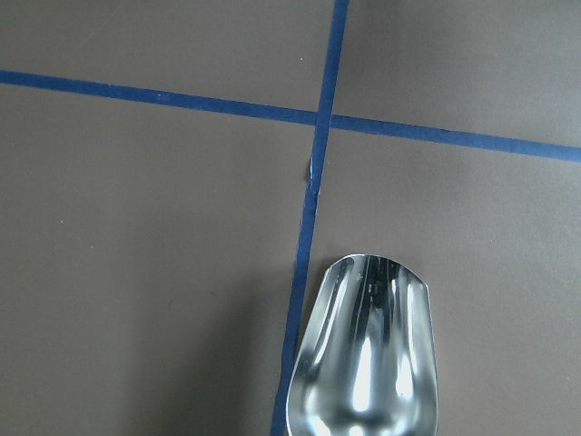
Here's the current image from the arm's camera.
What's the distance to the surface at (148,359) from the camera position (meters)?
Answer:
It's 0.315 m away.
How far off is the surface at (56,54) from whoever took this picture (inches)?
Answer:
The depth is 12.4 in.
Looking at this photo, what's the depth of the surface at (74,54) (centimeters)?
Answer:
Somewhere near 31.3 cm.
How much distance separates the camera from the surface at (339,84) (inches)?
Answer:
Roughly 12.1 in from the viewpoint.
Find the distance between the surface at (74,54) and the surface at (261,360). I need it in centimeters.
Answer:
Estimated: 26.8 cm.
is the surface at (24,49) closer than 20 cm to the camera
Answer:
nope
